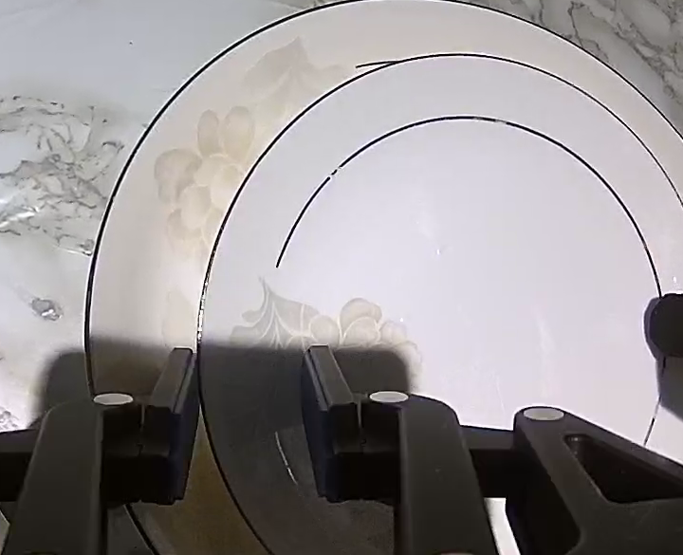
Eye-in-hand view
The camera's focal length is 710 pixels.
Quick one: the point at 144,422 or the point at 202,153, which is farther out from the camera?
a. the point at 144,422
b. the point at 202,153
b. the point at 202,153
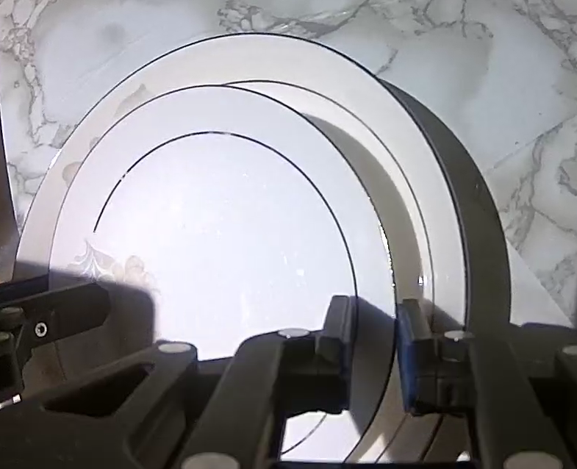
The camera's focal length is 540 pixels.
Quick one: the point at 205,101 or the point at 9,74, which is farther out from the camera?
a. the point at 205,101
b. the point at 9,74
b. the point at 9,74
